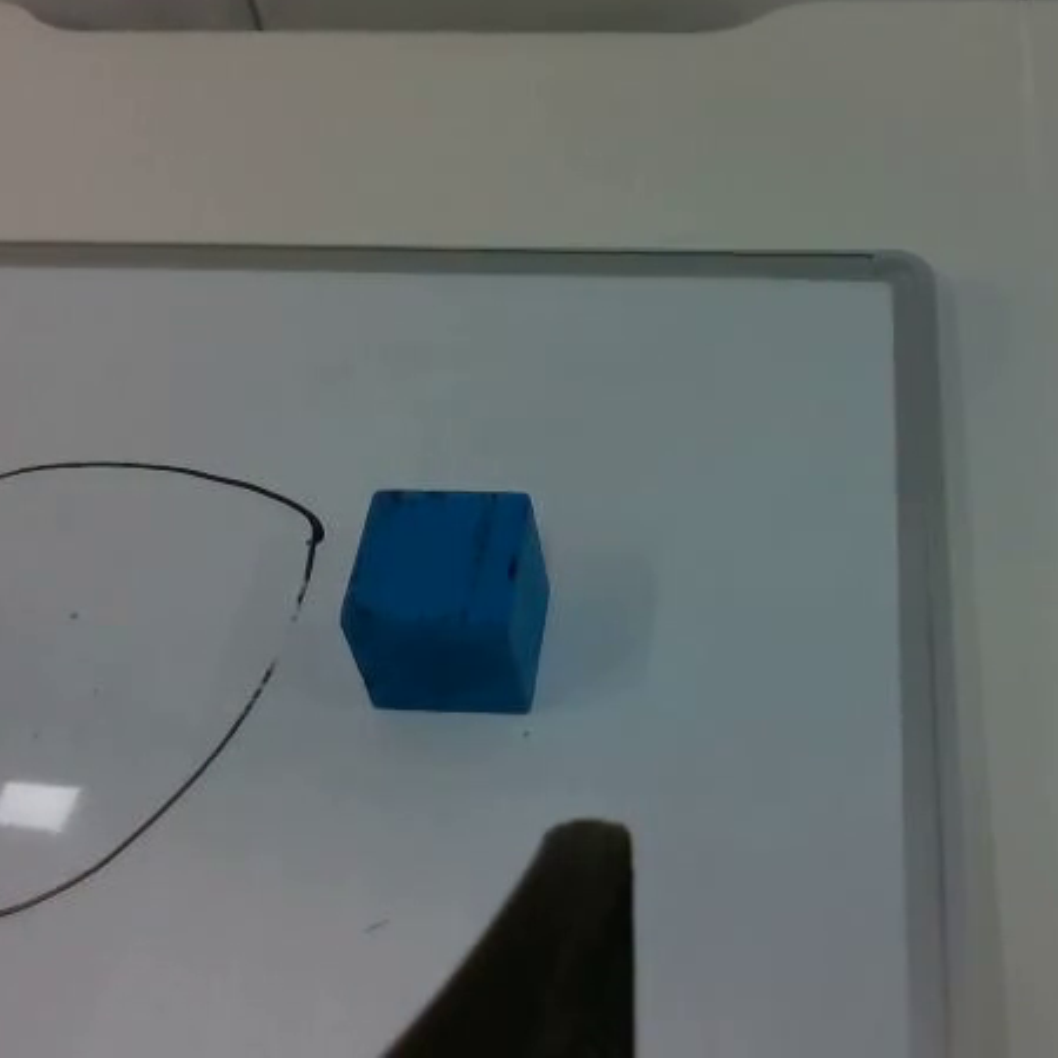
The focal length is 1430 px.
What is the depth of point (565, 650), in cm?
46.2
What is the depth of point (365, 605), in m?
0.412
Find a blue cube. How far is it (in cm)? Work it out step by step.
Location: (445, 600)
Endpoints: (442, 710), (448, 491)
Size in the image = √((448 - 442)² + (710 - 491)²) = 219 px
Actual size ≈ 6.8 cm
Depth = focal length × actual size / size in the image = 1430 × 6.8 / 219 = 44.4 cm
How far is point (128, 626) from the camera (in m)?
0.477
